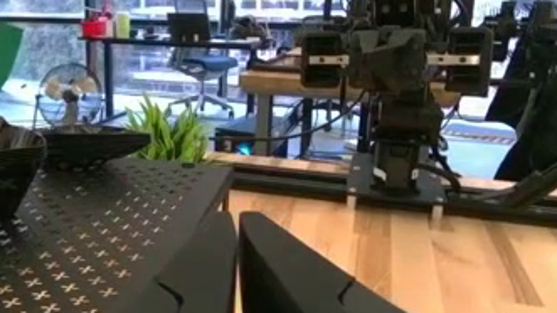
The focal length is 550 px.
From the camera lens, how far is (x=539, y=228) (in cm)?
73.4

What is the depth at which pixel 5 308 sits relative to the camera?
0.605 feet

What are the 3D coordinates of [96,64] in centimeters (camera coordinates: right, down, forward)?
(-171.3, -86.3, 492.1)

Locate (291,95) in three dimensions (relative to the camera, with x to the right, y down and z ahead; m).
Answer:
(0.041, -0.229, 2.065)

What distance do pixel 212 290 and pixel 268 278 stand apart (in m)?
0.01

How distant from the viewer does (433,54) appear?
584 millimetres

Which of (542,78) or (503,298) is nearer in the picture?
(503,298)

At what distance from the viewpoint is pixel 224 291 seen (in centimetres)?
7.2

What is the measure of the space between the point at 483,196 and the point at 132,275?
641 mm

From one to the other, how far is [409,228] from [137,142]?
428 mm

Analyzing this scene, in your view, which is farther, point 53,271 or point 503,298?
point 503,298

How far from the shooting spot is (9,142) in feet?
0.94

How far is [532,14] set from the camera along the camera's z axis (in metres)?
2.13

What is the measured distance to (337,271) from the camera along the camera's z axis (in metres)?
0.08

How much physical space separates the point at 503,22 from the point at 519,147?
59.8 centimetres

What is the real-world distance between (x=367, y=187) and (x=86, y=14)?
4.74 metres

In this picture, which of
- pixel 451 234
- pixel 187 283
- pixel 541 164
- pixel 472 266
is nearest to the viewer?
pixel 187 283

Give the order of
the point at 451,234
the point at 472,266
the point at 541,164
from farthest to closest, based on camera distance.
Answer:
the point at 541,164 → the point at 451,234 → the point at 472,266

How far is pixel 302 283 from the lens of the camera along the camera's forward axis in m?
0.08

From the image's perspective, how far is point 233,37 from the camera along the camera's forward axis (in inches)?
187.21

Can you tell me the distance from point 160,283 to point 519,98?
244.7cm

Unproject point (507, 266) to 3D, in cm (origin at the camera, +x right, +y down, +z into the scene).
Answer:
(23.5, 11.5, 61.8)

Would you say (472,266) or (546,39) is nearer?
(472,266)
